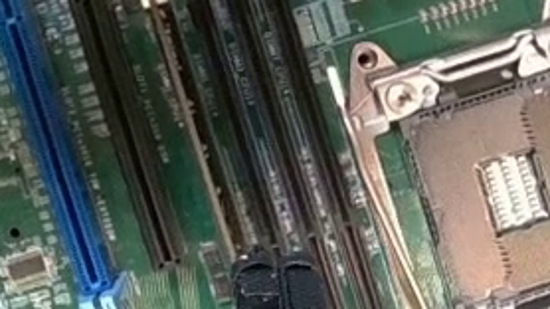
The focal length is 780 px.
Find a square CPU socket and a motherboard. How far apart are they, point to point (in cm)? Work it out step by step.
Square CPU socket: at (513, 195), depth ~ 21.4 cm
Motherboard: at (20, 214), depth ~ 21.6 cm
Difference across the image ~ 13.6 cm
Depth difference = 21.6 - 21.4 = 0.2 cm
Total distance = sqrt(difference across the image**2 + depth difference**2) = sqrt(13.6**2 + 0.2**2) = 13.6 cm
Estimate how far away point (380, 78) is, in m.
0.209
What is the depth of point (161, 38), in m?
0.194
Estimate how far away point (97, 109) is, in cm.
21.5
